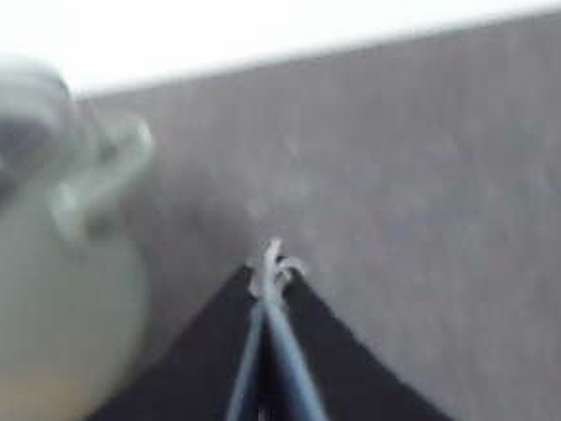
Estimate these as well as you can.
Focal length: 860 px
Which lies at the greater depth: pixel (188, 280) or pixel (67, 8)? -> pixel (67, 8)
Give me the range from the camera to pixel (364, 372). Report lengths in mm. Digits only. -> 98
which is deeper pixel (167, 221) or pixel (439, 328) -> pixel (167, 221)
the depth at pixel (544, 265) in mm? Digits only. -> 447
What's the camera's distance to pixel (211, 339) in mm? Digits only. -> 103
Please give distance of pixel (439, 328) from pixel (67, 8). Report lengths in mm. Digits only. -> 515
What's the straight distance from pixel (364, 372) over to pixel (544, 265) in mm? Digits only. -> 371
